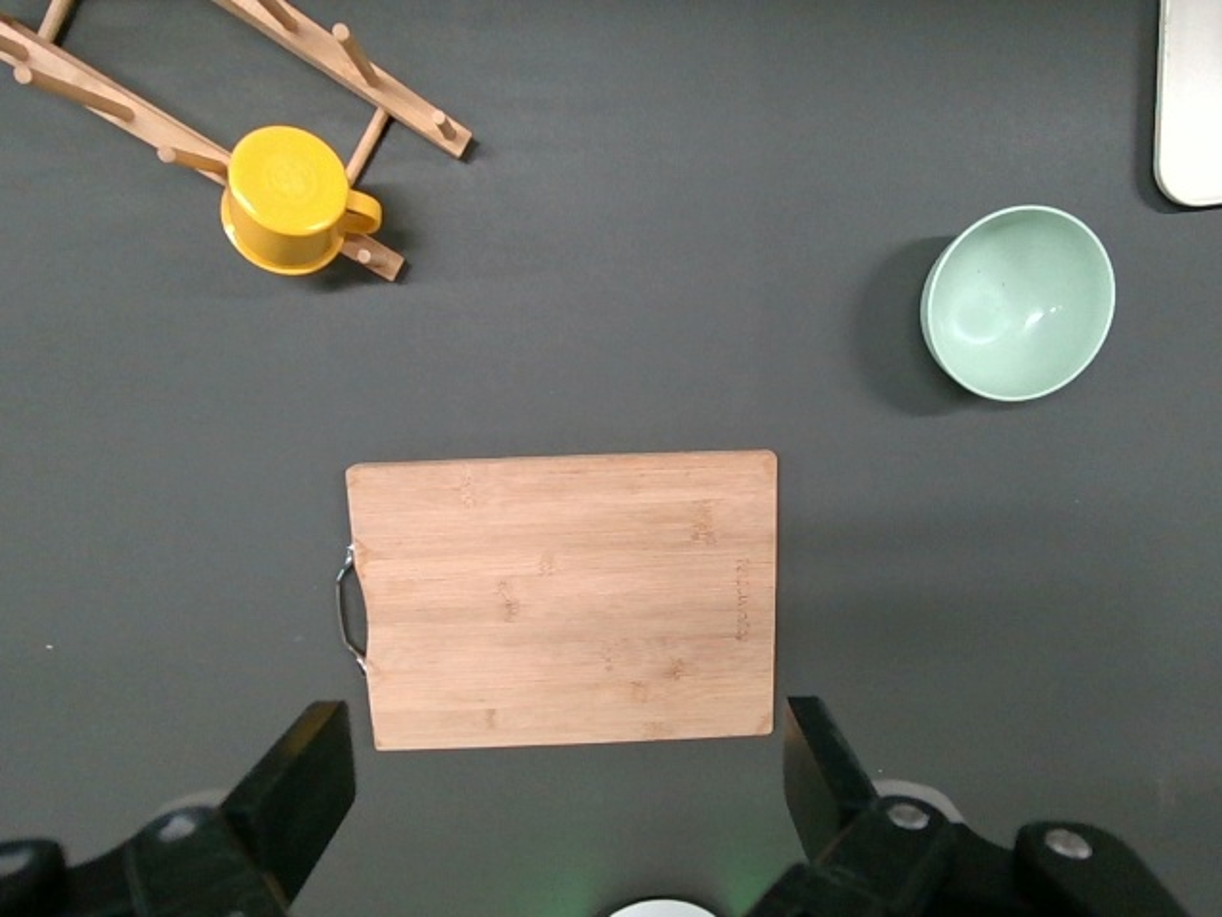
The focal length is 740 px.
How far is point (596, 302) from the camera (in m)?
0.56
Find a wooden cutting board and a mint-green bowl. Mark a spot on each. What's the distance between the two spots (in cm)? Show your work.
Wooden cutting board: at (583, 597), depth ≈ 58.7 cm
Mint-green bowl: at (1020, 295), depth ≈ 55.8 cm
Gap across the image ≈ 40.7 cm
Depth gap = 58.7 - 55.8 = 2.9 cm
Straight-line distance = sqrt(gap across the image^2 + depth gap^2) = sqrt(40.7^2 + 2.9^2) = 40.8 cm
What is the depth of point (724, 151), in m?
0.54
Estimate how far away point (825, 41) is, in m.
0.53
